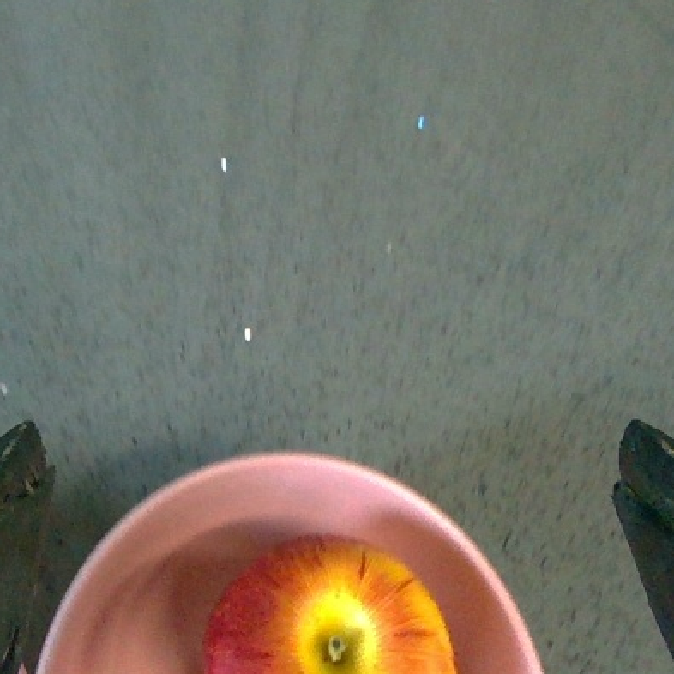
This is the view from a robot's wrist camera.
Please tell me how far I should go up or down in the gripper's frame to center on the bowl @ (138, 578). Report lengths in centimeters. A rough figure will do. Use signs: + is down. +10
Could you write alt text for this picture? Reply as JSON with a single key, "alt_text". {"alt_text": "A red and yellow apple in a pink bowl on a speckled grey surface, with dark gripper tips at both sides."}
Need to know: does aligning with the bowl @ (138, 578) require a leftward move of the jaws? Write 1 for yes and 0 for no. 1
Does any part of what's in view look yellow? Yes, around the fruit's stem.
What distance separates the bowl @ (138, 578) from the camera? Report lengths in centimeters. A rough figure will do. 20
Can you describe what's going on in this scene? A red and yellow apple sits in a round pink bowl at the bottom of the view, resting on a grey-green surface with dark flecks and a few bright specks. Dark gripper tips reach in from the left and right edges. The rest of the surface is mostly empty.
